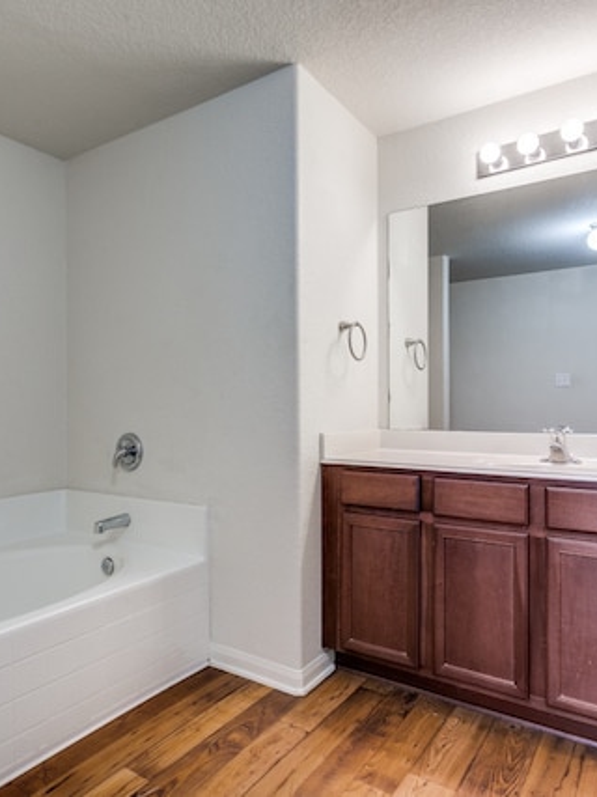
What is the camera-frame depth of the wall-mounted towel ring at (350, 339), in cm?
241.1
